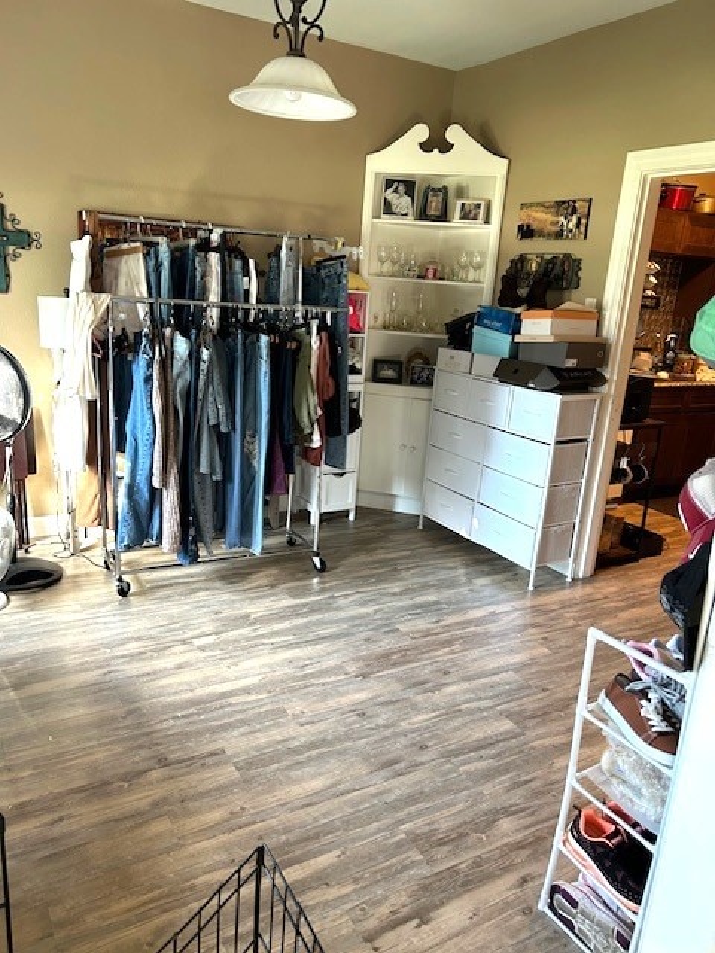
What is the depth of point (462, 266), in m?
4.680
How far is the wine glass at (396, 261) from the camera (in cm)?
474.2
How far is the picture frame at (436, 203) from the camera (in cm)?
459.4
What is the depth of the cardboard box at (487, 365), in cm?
409.4
